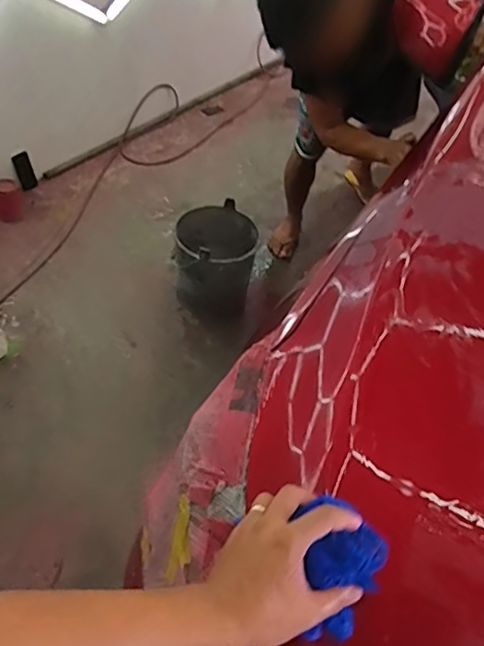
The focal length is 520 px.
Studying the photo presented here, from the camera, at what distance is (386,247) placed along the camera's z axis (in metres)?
0.731

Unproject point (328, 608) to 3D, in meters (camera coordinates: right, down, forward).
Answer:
(0.076, 0.249, 0.449)

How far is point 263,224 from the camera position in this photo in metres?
2.461

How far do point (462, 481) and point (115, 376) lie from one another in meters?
1.375

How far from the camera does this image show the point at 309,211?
2.687 m

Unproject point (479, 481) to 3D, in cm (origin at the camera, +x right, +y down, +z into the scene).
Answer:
(25.2, 16.9, 55.9)

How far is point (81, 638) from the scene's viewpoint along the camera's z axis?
0.359 m

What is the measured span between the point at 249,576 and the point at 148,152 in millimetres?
2562

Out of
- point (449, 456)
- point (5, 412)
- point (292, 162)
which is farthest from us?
point (292, 162)

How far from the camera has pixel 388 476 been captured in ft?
1.878

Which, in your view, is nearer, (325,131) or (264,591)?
(264,591)

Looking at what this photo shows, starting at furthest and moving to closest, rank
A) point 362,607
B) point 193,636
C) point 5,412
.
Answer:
point 5,412 > point 362,607 > point 193,636

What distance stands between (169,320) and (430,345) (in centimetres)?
139.0

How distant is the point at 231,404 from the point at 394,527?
0.244 m

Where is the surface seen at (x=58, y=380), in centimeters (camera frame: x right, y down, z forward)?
(-60.2, 18.9, 169.3)

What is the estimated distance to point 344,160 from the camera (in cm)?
279.1

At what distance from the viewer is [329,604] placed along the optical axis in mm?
451

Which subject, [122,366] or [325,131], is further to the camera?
[122,366]

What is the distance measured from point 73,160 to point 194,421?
6.998ft

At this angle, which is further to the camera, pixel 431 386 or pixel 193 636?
pixel 431 386

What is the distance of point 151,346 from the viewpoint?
1.873 metres

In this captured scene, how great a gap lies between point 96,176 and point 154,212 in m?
0.367

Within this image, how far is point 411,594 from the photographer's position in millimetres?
512
